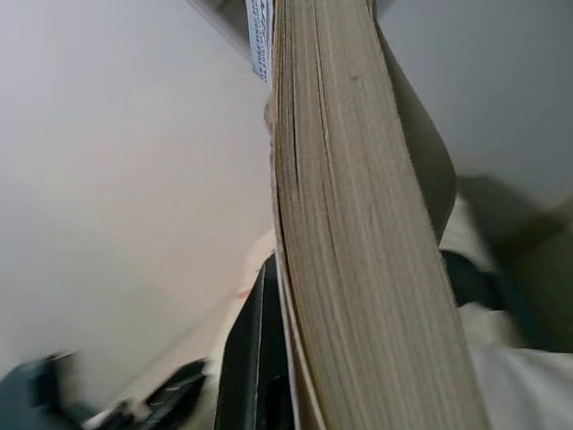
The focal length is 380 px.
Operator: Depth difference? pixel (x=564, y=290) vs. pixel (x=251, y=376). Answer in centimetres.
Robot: 78.0 cm
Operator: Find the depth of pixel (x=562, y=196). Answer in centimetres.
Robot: 91.8 cm
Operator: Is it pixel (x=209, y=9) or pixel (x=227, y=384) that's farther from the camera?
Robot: Pixel (x=209, y=9)
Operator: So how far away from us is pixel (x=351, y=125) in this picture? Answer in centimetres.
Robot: 7.6 cm
